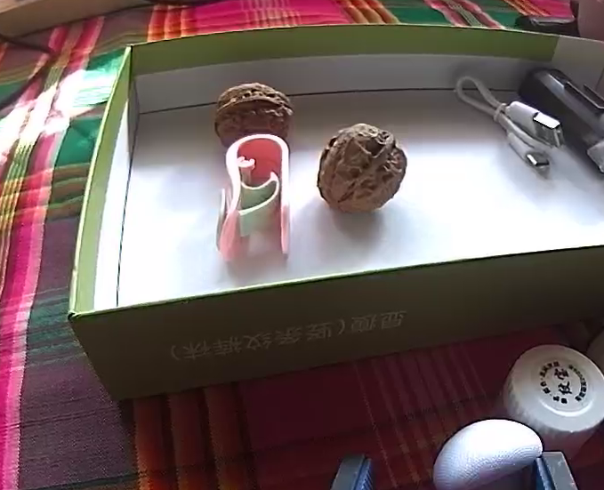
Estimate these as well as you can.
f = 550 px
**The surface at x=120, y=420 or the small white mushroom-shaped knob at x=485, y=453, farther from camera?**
The surface at x=120, y=420

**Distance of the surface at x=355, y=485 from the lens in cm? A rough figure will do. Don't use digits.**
Ten centimetres

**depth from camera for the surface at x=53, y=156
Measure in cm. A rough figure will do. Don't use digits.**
Twenty-two centimetres

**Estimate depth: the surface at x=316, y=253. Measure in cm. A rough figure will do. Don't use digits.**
Eighteen centimetres

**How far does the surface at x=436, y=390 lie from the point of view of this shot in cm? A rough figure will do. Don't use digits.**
Fourteen centimetres

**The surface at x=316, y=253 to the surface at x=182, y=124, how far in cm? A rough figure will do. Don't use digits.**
Ten centimetres

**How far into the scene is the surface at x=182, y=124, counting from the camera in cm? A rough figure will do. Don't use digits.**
Twenty-three centimetres

